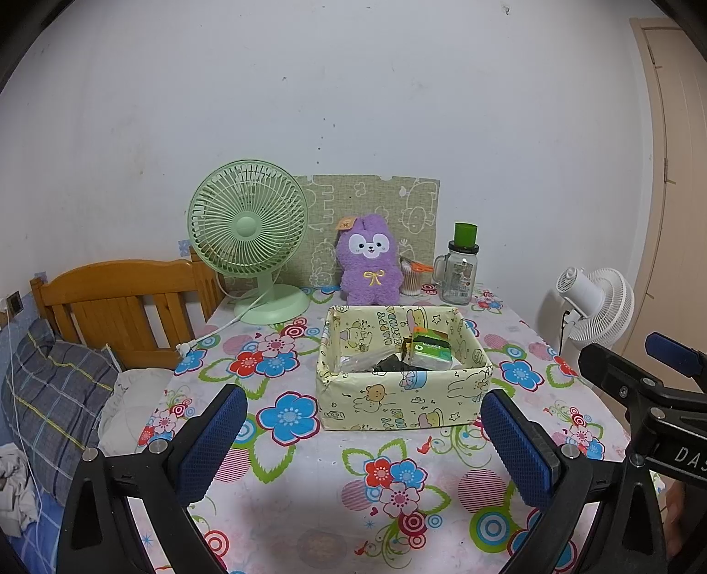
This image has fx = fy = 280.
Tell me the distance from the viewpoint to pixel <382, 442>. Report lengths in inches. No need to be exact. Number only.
12

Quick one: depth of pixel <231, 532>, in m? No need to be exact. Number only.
0.18

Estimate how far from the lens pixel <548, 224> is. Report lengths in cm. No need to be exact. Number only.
72

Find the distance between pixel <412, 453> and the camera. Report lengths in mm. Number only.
280

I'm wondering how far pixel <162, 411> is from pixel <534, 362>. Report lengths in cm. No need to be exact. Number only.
62

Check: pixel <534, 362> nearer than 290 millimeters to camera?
No.

